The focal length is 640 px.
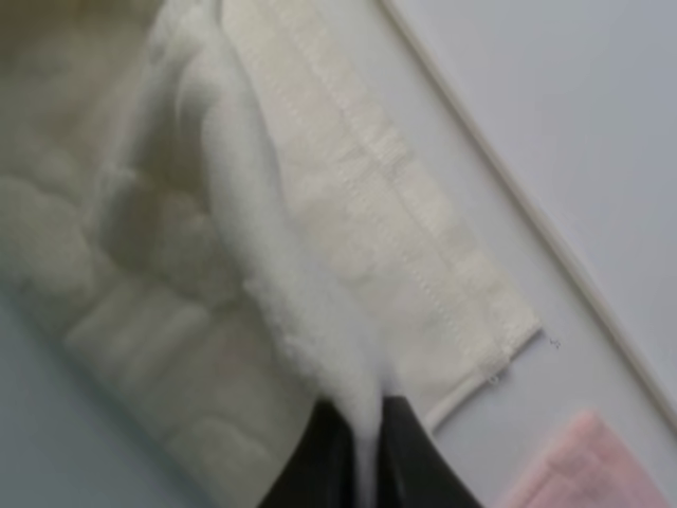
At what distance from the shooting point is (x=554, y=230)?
25.3cm

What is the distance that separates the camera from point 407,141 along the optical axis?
0.240 meters

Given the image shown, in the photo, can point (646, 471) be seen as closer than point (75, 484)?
No

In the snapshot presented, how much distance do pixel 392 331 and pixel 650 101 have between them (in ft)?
0.488

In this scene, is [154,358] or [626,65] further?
[626,65]

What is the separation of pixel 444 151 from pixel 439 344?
72mm

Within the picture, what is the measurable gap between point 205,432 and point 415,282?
0.088 meters

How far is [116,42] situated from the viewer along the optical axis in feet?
0.687

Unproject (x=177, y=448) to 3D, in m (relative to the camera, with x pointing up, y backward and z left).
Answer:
(-0.062, -0.208, 0.053)

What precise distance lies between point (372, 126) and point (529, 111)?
2.61 inches

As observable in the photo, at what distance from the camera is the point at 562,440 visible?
244 mm

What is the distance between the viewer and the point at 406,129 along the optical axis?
0.241 metres

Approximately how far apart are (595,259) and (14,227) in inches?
8.24

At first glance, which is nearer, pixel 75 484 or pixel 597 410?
pixel 75 484

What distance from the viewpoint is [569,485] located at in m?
0.243

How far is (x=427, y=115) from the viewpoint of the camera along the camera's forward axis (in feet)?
0.801

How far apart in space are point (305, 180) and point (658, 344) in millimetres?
157

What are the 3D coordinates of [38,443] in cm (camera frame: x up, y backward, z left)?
(-5.7, -19.8, 9.2)

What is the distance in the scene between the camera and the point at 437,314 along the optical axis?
0.234 metres

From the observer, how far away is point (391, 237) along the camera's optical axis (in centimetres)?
23.3

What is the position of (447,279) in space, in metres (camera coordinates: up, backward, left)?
(-0.009, -0.237, -0.039)
